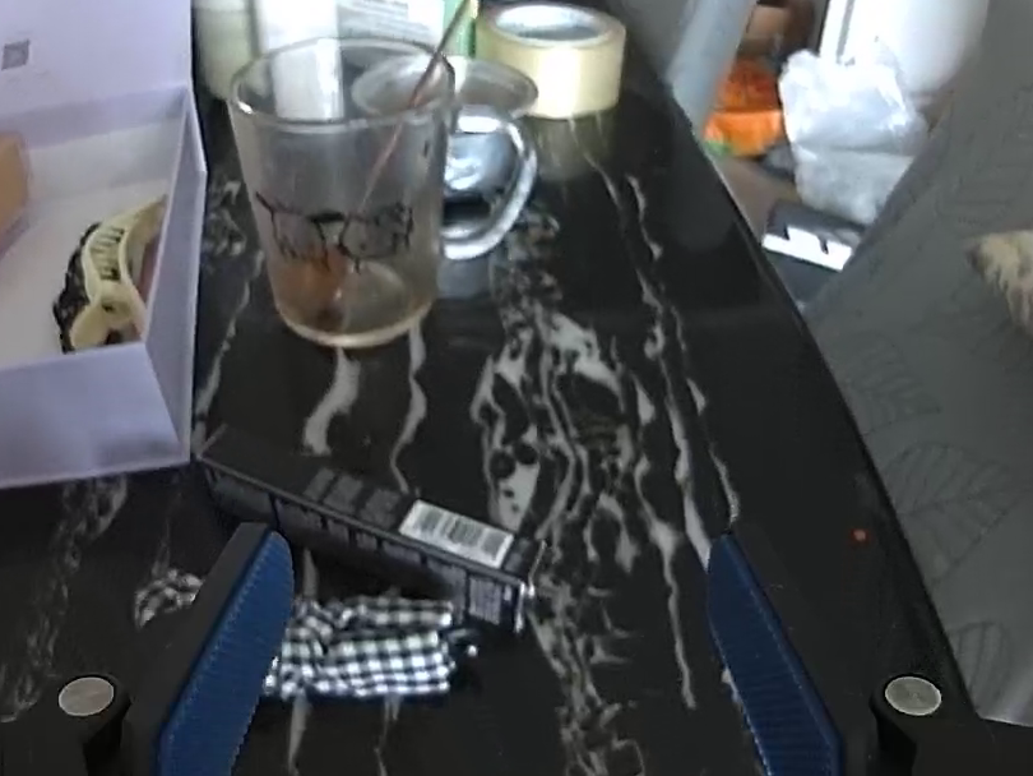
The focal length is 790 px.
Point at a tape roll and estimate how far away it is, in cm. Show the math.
Position in the image: (563, 46)
Edge pixels: (478, 51), (621, 68)
Apparent size = sqrt((621 - 478)**2 + (68 - 51)**2) = 144 px
Real size ~ 9.5 cm
Depth = focal length * real size / apparent size = 790 * 9.5 / 144 = 52.1 cm
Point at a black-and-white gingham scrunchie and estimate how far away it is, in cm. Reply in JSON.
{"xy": [357, 646], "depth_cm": 20.3}
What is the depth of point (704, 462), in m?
0.285
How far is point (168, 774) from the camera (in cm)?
6.5
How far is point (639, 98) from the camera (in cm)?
53.7
